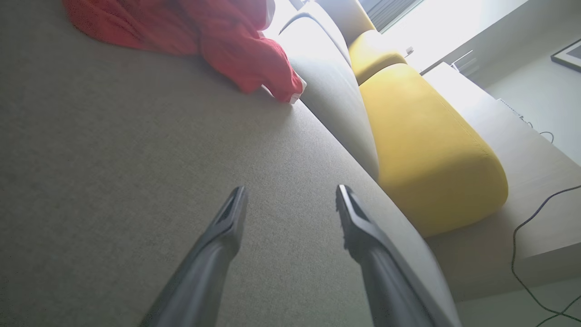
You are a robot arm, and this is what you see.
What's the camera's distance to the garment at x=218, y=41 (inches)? 9.2 inches.
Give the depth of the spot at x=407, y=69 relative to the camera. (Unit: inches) 49.9 inches.
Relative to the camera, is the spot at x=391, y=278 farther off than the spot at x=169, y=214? No.
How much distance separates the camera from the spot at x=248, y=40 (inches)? 9.7 inches.
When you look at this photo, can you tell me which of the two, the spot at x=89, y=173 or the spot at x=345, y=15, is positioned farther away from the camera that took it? The spot at x=345, y=15.
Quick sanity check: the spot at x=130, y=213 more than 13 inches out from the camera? No.
